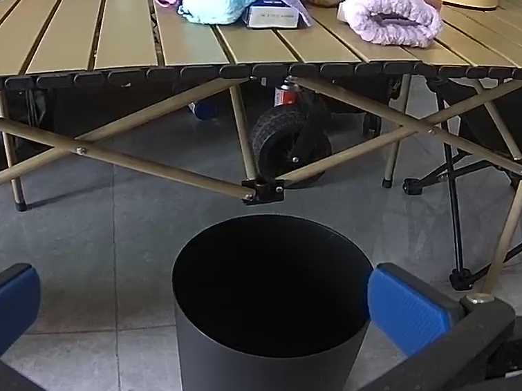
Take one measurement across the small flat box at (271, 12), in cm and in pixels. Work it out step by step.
Real size ≈ 5.6 cm
Endpoints: (246, 12), (299, 12)
Apparent size = 299 - 246 = 53 px
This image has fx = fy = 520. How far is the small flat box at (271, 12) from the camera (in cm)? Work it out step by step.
Depth = focal length × real size / apparent size = 520 × 5.6 / 53 = 54.9 cm
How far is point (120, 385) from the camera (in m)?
0.696
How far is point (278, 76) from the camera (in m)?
0.438
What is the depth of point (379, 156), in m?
1.272
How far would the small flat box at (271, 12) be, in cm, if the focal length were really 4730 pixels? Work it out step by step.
Depth = focal length × real size / apparent size = 4730 × 5.6 / 53 = 499.8 cm
